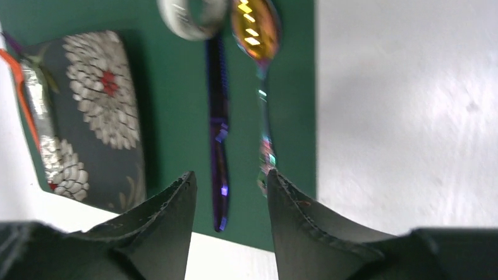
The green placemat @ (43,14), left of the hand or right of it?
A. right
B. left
B
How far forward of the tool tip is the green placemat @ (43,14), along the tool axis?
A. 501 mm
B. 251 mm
B
